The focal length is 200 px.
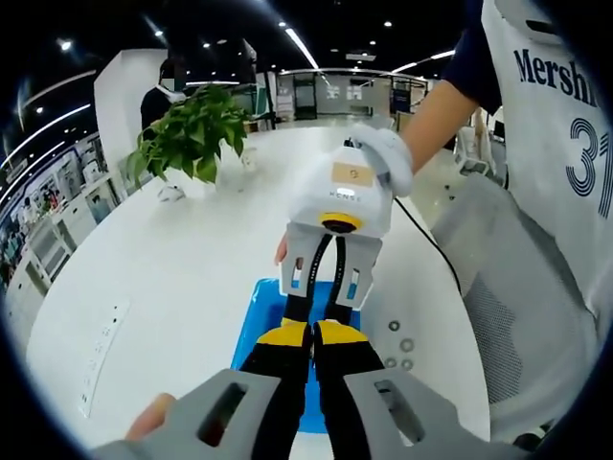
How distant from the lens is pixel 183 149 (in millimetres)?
400

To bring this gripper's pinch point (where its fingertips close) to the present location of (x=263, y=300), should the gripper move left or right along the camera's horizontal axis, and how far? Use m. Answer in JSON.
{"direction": "left", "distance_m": 0.061}

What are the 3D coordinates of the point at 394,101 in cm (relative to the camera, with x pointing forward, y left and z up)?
(451.4, -237.7, 368.1)

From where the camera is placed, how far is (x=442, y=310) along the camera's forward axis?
0.761ft

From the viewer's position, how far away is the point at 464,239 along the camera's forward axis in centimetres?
30.6

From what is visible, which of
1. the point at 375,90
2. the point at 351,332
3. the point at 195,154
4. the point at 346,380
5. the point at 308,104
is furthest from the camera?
the point at 308,104

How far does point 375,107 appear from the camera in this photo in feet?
16.117

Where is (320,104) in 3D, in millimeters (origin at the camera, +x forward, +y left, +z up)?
(5225, -302, 3780)

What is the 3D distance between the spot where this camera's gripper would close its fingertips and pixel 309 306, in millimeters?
52

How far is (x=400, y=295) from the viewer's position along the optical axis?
264 mm

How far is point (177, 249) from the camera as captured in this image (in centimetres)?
37.0

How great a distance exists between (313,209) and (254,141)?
1.296m

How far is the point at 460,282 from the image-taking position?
0.286 meters

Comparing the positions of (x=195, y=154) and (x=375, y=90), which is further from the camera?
(x=375, y=90)

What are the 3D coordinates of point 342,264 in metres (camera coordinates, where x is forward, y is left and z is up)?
(0.170, -0.027, -0.029)

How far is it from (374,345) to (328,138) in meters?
1.147

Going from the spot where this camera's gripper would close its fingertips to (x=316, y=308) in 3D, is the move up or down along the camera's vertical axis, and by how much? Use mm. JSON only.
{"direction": "down", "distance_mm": 43}

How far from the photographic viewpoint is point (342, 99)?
4996 mm

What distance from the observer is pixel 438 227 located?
0.370m

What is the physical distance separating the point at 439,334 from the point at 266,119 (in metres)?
1.777

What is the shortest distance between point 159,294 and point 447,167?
394.7 centimetres

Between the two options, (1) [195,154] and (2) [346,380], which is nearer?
(2) [346,380]

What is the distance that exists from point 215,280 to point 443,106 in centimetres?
43.7

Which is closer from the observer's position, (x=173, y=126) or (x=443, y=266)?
(x=443, y=266)

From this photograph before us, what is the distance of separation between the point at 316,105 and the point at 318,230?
20.749ft

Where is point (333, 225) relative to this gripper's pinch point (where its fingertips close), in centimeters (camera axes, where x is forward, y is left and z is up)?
(1.0, -1.1, 6.2)

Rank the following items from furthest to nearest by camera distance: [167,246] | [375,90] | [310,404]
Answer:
[375,90], [167,246], [310,404]
